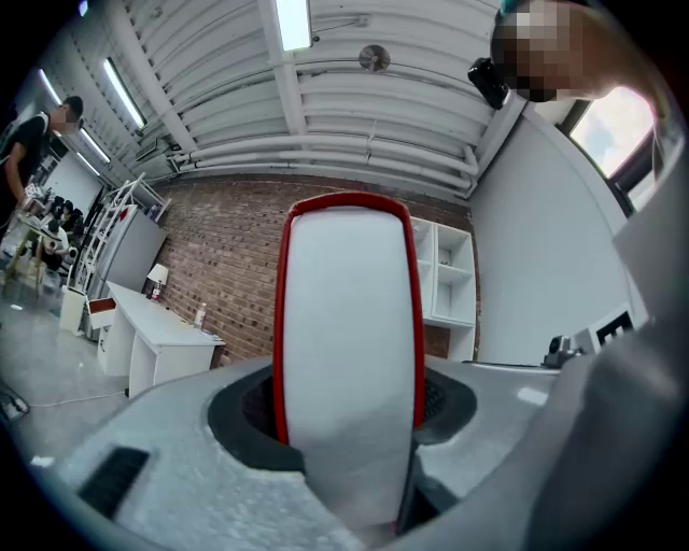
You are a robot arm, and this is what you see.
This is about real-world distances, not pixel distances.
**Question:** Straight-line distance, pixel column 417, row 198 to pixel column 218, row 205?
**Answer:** Just about 2250 mm.

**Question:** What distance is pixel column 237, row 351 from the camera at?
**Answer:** Its depth is about 1018 mm.

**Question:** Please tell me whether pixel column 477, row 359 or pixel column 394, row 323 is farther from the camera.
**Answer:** It would be pixel column 477, row 359.

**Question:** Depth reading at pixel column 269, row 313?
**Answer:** Approximately 1119 mm.

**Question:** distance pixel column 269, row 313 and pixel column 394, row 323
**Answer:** I get 1237 mm.

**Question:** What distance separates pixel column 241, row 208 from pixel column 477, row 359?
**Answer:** Best guess: 2603 mm.

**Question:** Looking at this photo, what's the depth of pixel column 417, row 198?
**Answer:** 1537 mm.

